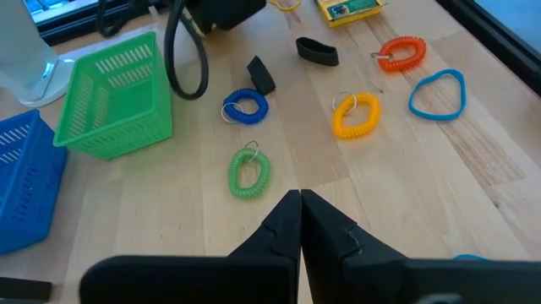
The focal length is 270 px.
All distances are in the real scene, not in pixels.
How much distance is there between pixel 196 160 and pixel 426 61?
0.275 metres

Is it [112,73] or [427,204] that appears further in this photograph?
[112,73]

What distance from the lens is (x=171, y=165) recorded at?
0.301m

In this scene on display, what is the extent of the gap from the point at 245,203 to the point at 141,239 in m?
0.106

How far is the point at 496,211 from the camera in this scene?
20.5 cm

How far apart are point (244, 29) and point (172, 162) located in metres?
0.237

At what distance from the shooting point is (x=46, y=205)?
0.293m

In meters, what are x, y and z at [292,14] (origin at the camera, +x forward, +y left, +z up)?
(0.408, -0.029, 0.210)

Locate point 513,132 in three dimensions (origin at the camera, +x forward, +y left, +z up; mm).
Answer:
(235, -209, 20)

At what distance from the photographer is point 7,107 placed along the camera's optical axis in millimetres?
440

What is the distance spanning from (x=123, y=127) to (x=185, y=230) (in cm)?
12.6

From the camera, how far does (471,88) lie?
269 mm

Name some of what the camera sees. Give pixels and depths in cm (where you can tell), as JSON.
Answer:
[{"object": "yellow coil", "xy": [355, 114], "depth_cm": 28.1}, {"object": "blue band", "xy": [439, 91]}, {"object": "orange coil", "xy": [399, 52], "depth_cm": 31.4}]

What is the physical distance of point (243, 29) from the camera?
1.357 feet

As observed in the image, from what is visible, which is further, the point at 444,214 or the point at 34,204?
the point at 34,204

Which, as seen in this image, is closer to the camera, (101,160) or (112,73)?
(101,160)

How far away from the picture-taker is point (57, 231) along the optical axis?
28.6 centimetres

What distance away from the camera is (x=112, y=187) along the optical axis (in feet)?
0.989
